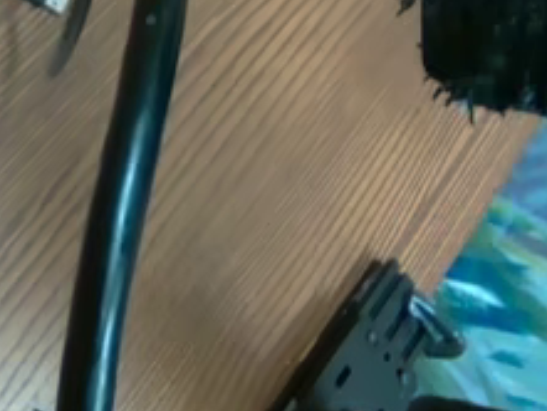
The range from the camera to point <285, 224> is 0.55 m.
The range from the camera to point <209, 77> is 0.52 m.
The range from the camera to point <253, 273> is 0.53 m.
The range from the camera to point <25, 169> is 0.43 m.
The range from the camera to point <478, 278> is 1.29 m.
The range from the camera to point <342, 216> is 0.58 m.
